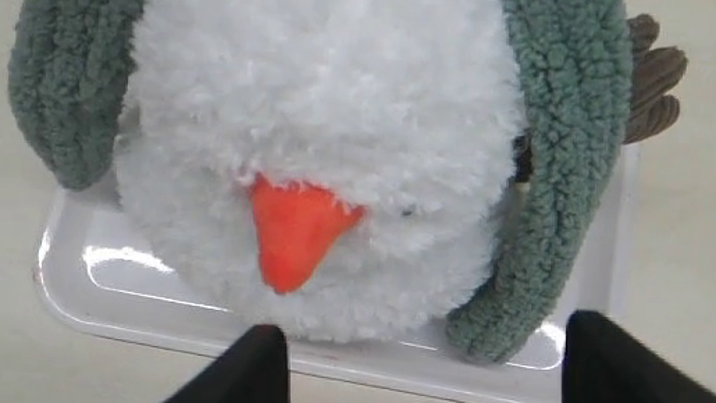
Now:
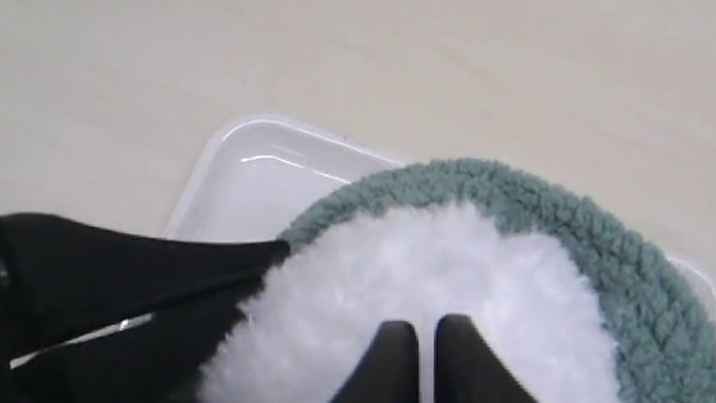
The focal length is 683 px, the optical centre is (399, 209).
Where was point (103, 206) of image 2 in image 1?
hidden
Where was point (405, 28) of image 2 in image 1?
out of view
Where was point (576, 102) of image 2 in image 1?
out of view
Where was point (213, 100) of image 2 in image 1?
out of view
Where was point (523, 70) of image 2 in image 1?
out of view
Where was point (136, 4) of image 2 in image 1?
out of view
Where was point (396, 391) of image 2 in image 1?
on the gripper
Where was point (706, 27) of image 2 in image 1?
out of view
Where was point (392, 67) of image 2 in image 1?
out of view
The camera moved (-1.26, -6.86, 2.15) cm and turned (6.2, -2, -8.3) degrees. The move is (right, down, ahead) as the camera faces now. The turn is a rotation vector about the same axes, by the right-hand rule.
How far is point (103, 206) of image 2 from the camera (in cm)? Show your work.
Same point in image 1: hidden, so can't triangulate
Depth by eye ≈ 33.2 cm
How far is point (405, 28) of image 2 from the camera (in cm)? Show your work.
Same point in image 1: out of view, so can't triangulate
Depth by eye ≈ 37.8 cm
